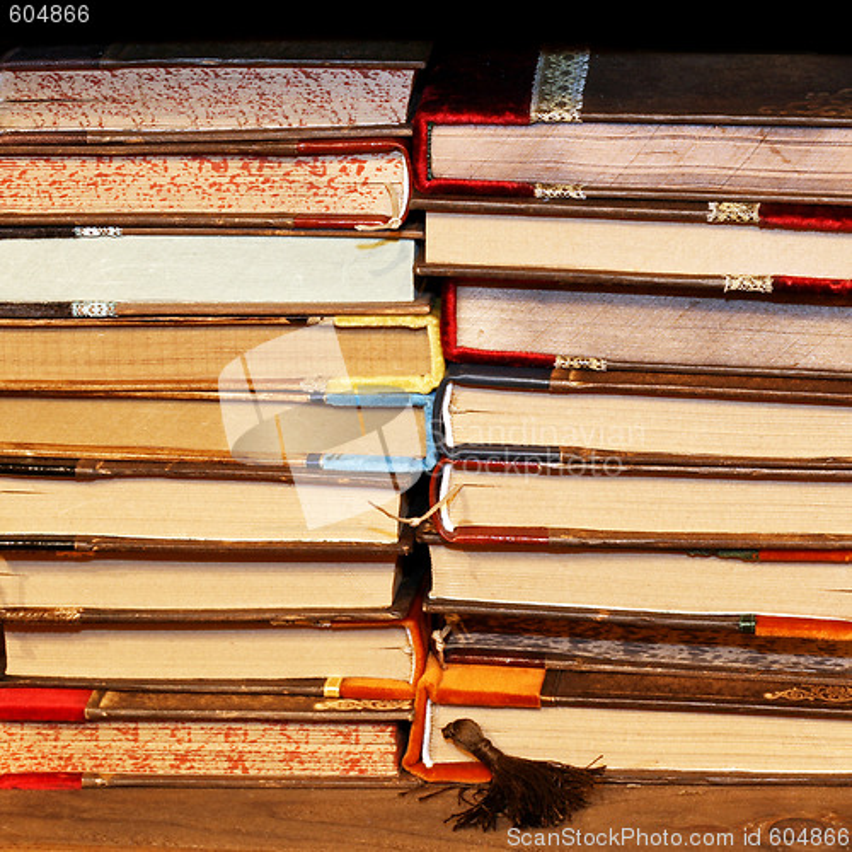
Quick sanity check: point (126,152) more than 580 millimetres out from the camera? Yes
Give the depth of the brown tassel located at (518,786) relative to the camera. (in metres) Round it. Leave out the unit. 0.85
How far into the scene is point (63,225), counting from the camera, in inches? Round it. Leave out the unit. 33
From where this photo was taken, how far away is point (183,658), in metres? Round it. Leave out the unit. 0.88
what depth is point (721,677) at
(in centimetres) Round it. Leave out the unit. 86
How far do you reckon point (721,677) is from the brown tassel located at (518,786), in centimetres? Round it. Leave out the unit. 11
